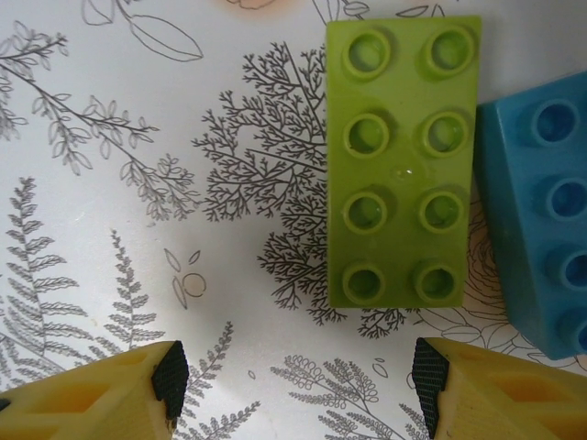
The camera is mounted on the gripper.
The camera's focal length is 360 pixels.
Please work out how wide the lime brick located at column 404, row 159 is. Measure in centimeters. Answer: Looks like 3 cm.
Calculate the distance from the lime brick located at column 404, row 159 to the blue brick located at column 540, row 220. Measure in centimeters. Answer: That's roughly 3 cm.
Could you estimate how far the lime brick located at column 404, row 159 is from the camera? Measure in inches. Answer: Roughly 3 in from the viewpoint.
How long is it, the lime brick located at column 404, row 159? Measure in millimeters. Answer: I'd put the lime brick located at column 404, row 159 at 62 mm.
